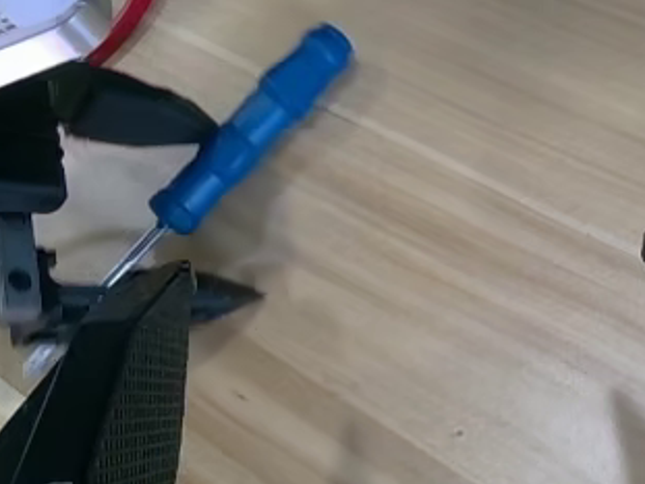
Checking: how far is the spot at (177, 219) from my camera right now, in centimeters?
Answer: Around 29.8 cm.
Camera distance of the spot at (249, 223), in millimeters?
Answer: Around 307 mm.
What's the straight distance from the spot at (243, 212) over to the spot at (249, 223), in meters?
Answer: Around 0.005 m.
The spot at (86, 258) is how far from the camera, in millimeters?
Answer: Around 333 mm.
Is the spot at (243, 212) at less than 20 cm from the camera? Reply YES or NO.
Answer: NO.
